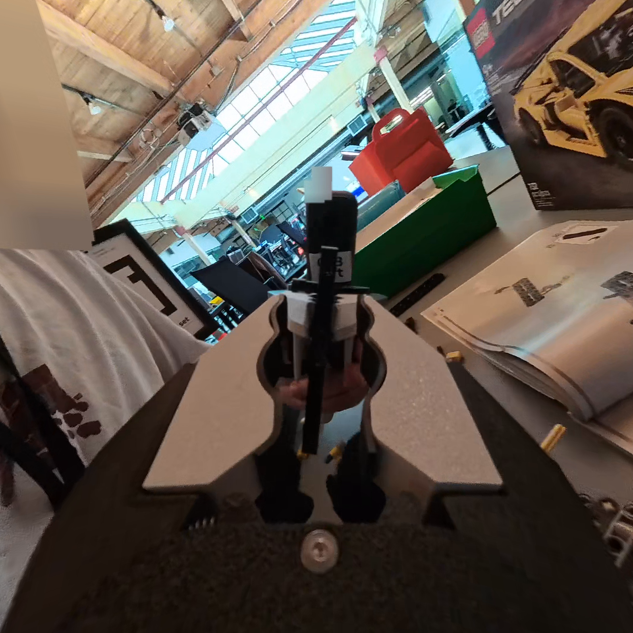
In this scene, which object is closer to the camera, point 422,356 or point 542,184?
point 422,356

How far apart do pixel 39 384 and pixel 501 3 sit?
22.51 inches

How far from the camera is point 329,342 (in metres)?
0.15

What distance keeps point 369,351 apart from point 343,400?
17.0cm

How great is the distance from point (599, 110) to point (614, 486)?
13.38 inches

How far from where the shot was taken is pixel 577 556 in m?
0.05

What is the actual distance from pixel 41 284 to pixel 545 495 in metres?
0.41

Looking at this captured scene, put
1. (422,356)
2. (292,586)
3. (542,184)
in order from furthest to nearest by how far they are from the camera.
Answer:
(542,184), (422,356), (292,586)

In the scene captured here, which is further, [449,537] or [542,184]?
[542,184]

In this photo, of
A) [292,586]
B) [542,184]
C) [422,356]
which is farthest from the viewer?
[542,184]

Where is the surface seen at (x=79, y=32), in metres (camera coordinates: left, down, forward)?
(2.072, -2.470, 3.039)

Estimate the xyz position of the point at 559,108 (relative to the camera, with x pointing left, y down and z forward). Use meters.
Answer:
(-0.260, -0.217, 0.342)

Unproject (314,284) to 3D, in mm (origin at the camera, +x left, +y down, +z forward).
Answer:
(0, -23, 252)

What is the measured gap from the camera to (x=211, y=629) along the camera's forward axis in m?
0.04

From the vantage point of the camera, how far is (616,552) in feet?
0.37

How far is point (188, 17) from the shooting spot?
3.84 meters

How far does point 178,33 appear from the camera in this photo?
154.59 inches

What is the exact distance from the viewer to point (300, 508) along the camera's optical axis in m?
0.27

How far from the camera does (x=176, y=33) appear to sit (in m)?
3.92

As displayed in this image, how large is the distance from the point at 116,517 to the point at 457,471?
0.214 ft

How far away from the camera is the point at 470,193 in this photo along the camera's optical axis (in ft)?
1.63

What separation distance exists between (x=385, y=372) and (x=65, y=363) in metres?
0.32
